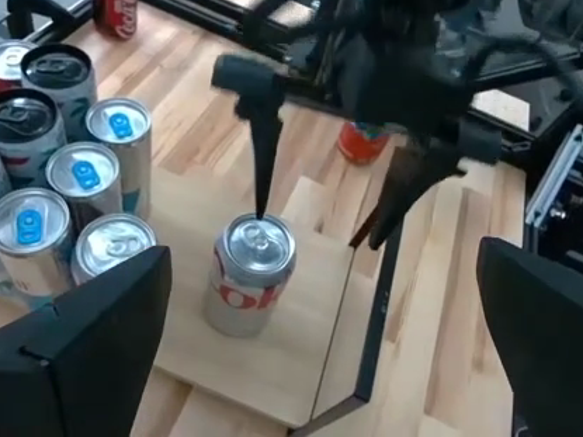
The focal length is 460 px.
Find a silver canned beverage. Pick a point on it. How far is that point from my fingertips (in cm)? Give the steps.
Where the fingertips would meet: pixel (310, 267), depth: about 11.0 cm
Silver canned beverage: pixel (117, 235), depth: about 33.0 cm
Forward = object depth - fingertip depth = 33.0 - 11.0 = 22.0 cm
Right of the fingertips: about -12.0 cm
Down from the fingertips: about 1.5 cm
Total distance = sqrt(forward^2 + right^2 + down^2) = sqrt(22.0^2 + (-12.0)^2 + 1.5^2) = 25.1 cm
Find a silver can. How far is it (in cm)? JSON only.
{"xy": [30, 226], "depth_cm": 30.7}
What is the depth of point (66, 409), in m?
0.06
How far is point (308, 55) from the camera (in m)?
0.27
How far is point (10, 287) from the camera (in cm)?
38.5
